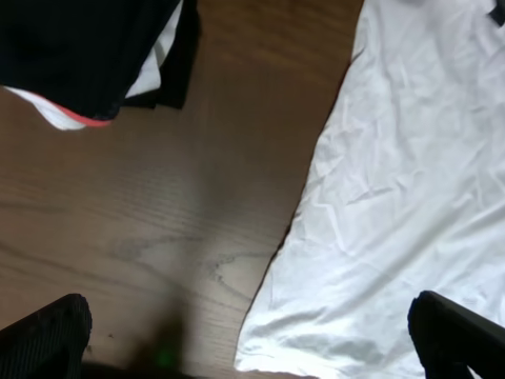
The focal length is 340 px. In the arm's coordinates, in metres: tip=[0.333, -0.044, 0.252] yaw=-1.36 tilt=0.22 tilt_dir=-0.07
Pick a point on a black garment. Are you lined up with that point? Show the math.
Black garment: pixel (48, 53)
Spot straight below the gripper: (233, 161)
Offset right in the picture ≈ -0.127 m
Offset up in the picture ≈ 0.090 m
Picture right, in the arm's axes = (cos(yaw), sin(yaw)) = (cos(-1.36), sin(-1.36)) = (0.209, -0.978)
Picture up, in the arm's axes = (-sin(yaw), cos(yaw)) = (0.978, 0.209)
Move = offset right × picture right + offset up × picture up = -0.127 × (0.209, -0.978) + 0.090 × (0.978, 0.209) = (0.061, 0.143) m
Goal = tip + move = (0.333, -0.044) + (0.061, 0.143) = (0.394, 0.099) m
Length of the move = √(0.061² + 0.143²) = 0.155 m
Lined up (within 0.02 m)? 0.155 ≥ 0.02, so no
